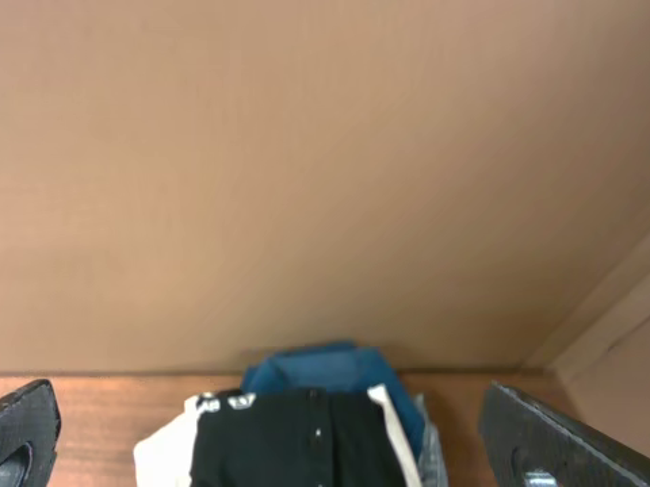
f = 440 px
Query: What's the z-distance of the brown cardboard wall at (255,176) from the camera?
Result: Roughly 33.0 centimetres from the viewpoint.
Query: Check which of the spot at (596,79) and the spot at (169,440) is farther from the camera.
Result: The spot at (169,440) is further away.
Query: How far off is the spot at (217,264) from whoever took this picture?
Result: I'd estimate 40.0 centimetres.
